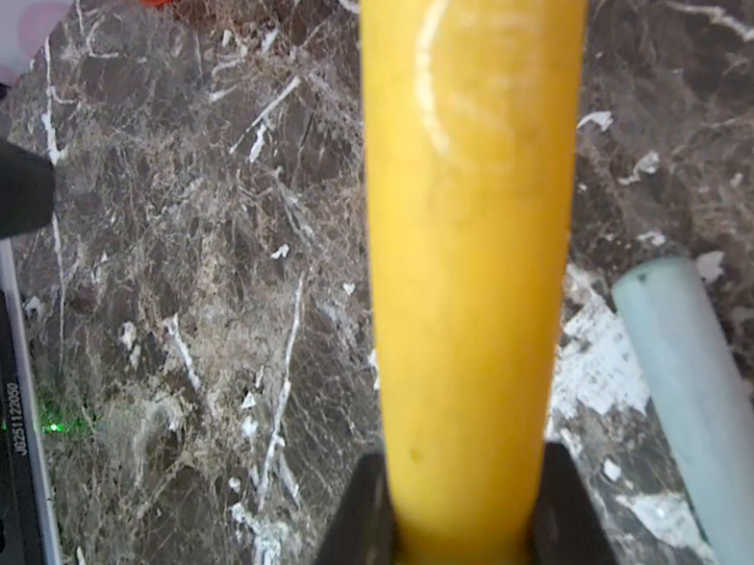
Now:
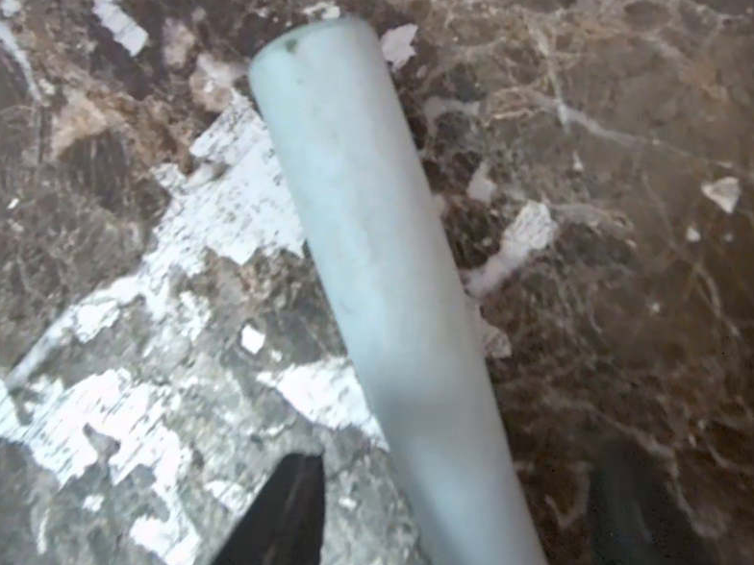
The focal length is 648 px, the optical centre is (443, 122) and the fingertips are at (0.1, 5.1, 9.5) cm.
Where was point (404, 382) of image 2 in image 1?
[729, 522]
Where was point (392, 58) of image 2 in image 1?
[705, 275]
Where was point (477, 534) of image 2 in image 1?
out of view
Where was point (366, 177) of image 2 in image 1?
[698, 371]
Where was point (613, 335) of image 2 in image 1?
out of view
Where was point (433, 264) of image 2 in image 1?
[747, 435]
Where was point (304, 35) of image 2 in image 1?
[650, 269]
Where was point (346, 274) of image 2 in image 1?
[686, 436]
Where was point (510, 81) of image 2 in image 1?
out of view
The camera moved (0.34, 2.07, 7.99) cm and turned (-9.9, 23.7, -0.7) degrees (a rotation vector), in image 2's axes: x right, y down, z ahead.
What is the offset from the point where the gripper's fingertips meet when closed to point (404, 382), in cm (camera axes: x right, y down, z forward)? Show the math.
In image 1: (729, 522)
Lens distortion: small, but non-square pixels can throw off triangulation
Estimated depth ≈ 10.8 cm
Right of the camera ≈ -0.7 cm
Down from the camera ≈ 4.0 cm
From the fingertips = (right, down, depth) − fingertips = (-0.7, 4.0, 10.8) − (0.1, 5.1, 9.5) = (-0.8, -1.1, 1.3) cm
Between the fingers? no
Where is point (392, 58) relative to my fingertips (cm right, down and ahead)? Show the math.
In image 1: (705, 275)
Lens distortion: small, but non-square pixels can throw off triangulation
Estimated depth ≈ 14.0 cm
Right of the camera = (x − centre x) × depth ÷ focal length = (392 − 443) × 14.0 ÷ 648 = -1.1 cm
Down from the camera = (y − centre y) × depth ÷ focal length = (58 − 122) × 14.0 ÷ 648 = -1.4 cm
From the fingertips = (right, down, depth) − fingertips = (-1.1, -1.4, 14.0) − (0.1, 5.1, 9.5) = (-1.2, -6.5, 4.5) cm
Between the fingers? no
